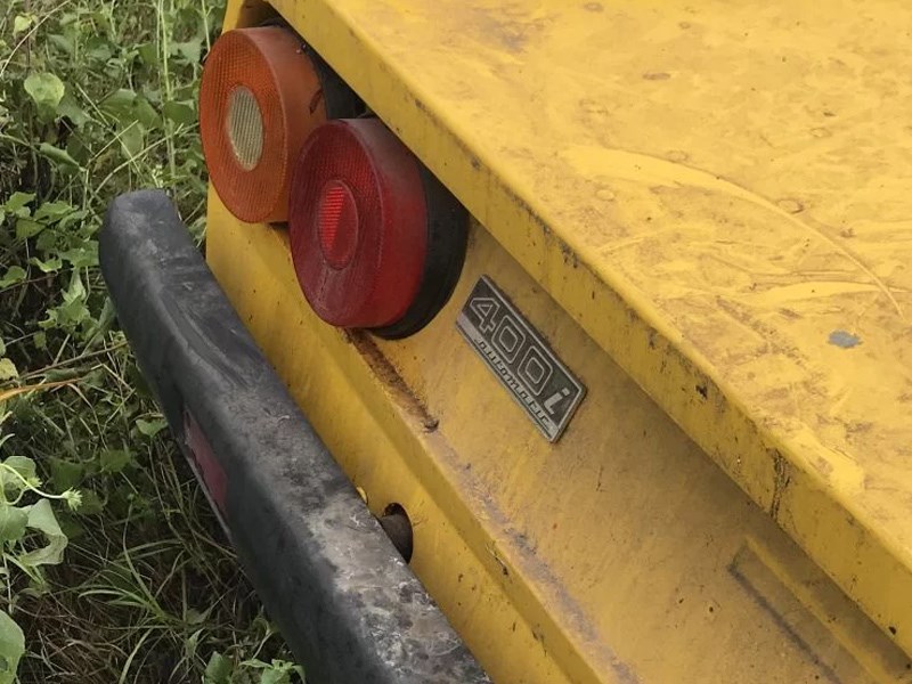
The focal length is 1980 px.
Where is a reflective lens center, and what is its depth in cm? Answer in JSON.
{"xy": [338, 224], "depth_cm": 111.3}
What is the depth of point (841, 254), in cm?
94.7
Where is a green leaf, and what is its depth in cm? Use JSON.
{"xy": [50, 535], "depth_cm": 122.0}
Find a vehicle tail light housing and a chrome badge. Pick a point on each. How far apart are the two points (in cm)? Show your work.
Vehicle tail light housing: at (373, 229), depth ≈ 109.0 cm
Chrome badge: at (520, 359), depth ≈ 105.8 cm
Offset in the image plane ≈ 10.7 cm
Depth offset = 109.0 - 105.8 = 3.2 cm
Distance = √(offset in the image plane² + depth offset²) = √(10.7² + 3.2²) = 11.2 cm
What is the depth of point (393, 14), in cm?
108.5
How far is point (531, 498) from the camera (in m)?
1.053
